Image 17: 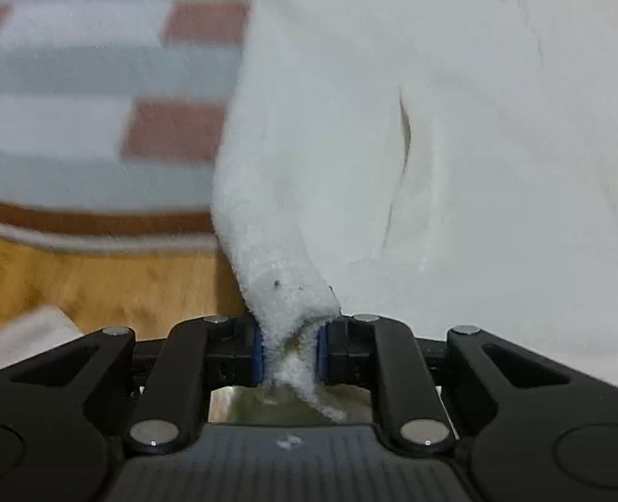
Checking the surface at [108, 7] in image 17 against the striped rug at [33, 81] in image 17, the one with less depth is the striped rug at [33, 81] in image 17.
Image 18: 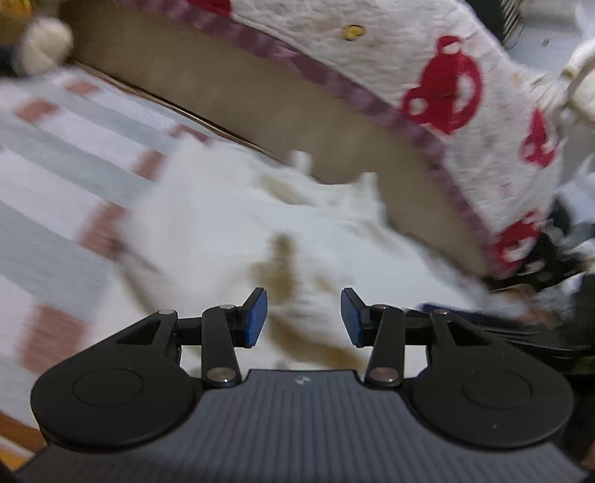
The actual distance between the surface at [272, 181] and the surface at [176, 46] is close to 0.34 metres.
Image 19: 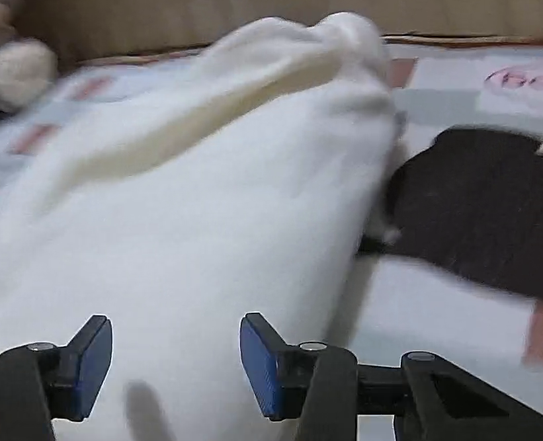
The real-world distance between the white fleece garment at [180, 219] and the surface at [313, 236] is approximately 0.07 metres.
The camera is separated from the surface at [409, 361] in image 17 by 0.09 metres.
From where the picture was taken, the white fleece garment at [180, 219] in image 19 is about 0.25 metres away.
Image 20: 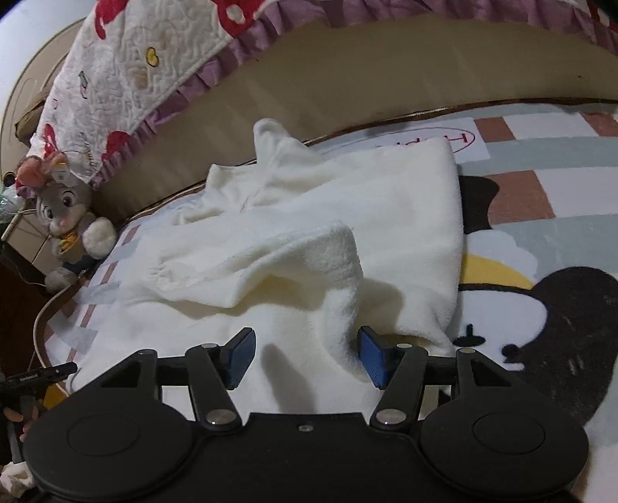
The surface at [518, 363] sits 0.14 metres from the camera.
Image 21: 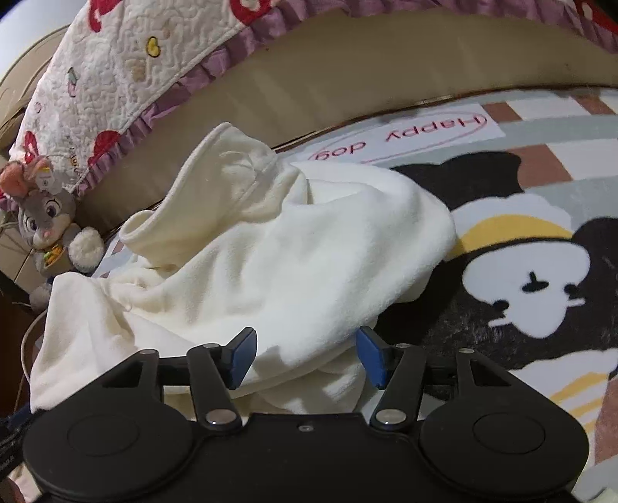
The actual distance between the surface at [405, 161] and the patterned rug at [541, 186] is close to 0.16 metres.
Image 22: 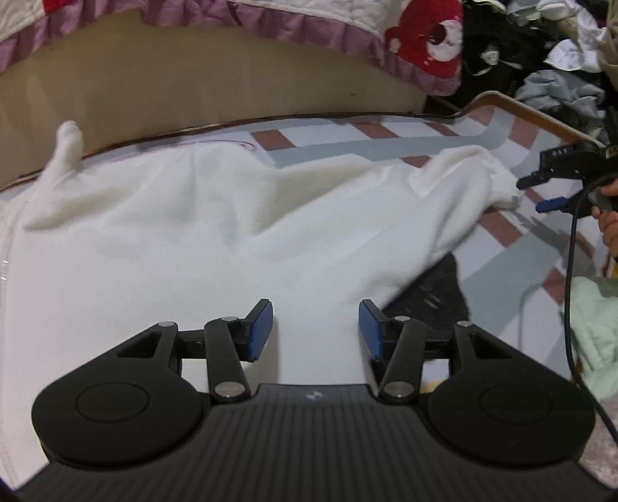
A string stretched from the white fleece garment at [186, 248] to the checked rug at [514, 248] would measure 0.31 metres.
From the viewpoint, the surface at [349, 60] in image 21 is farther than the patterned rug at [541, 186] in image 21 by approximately 0.15 metres.
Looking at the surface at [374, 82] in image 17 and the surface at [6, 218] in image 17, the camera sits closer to the surface at [6, 218] in image 17.
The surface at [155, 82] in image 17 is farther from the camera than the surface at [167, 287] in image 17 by 0.06 metres.
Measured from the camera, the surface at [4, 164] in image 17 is 0.23 metres away.
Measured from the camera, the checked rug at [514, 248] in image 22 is 0.25 metres away.
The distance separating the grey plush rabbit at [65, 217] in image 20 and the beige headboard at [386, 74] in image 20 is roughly 0.89 metres.
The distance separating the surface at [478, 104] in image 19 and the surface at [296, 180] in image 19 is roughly 0.23 metres.
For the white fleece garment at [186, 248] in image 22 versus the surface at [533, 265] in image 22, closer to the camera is the white fleece garment at [186, 248] in image 22.
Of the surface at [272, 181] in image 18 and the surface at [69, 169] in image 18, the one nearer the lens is the surface at [69, 169] in image 18.
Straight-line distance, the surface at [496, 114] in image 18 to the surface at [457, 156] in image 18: 0.16 metres.
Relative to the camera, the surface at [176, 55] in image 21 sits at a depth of 0.35 metres.
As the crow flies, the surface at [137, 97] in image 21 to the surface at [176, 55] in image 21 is 0.12 metres.
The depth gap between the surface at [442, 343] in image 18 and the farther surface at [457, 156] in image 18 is 0.49 metres.
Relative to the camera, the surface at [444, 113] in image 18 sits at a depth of 0.48 metres.
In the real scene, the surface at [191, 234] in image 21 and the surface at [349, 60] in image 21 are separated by 0.36 metres, point to point.
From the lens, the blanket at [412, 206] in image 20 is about 0.24 metres away.
